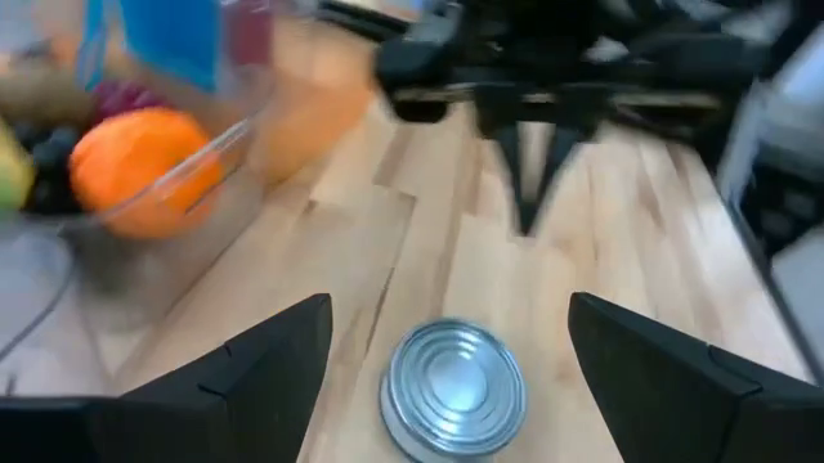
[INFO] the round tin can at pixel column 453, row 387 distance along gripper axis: 0.096 m
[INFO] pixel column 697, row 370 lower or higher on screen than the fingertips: lower
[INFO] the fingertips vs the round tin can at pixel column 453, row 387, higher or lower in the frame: higher
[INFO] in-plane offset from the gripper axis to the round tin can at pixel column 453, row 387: right: 0.011 m, down: 0.107 m
